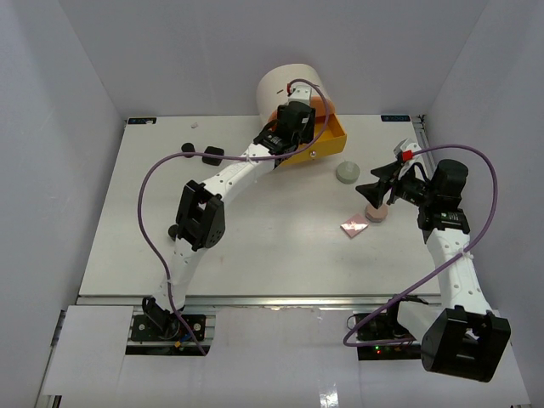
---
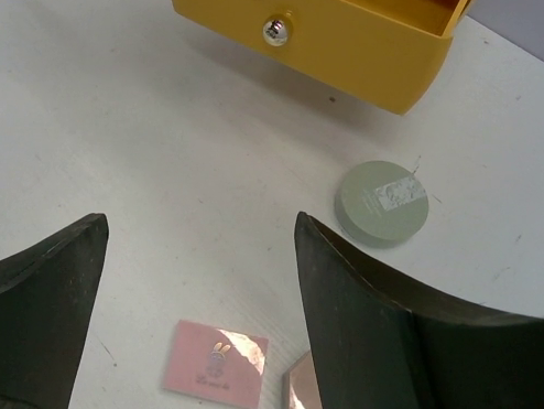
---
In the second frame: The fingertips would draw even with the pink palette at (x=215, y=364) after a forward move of 1.7 centimetres.
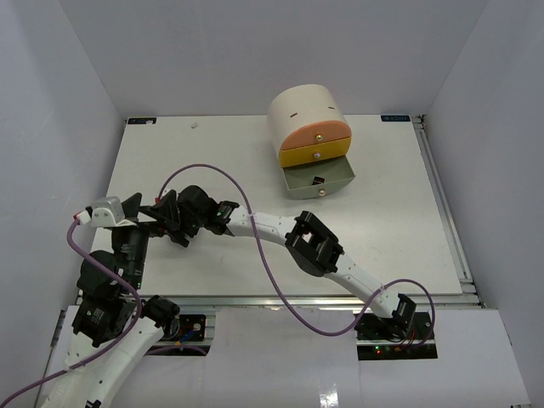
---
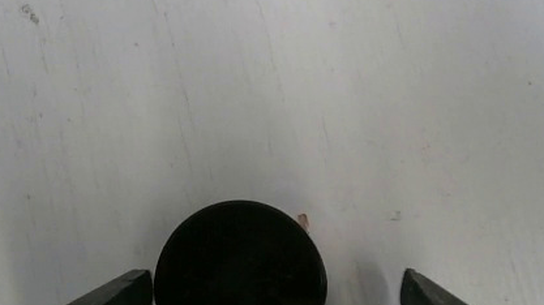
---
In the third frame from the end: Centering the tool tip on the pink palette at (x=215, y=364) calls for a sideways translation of 0.4 centimetres to the right.
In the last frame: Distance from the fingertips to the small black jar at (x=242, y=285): 2.0 centimetres.
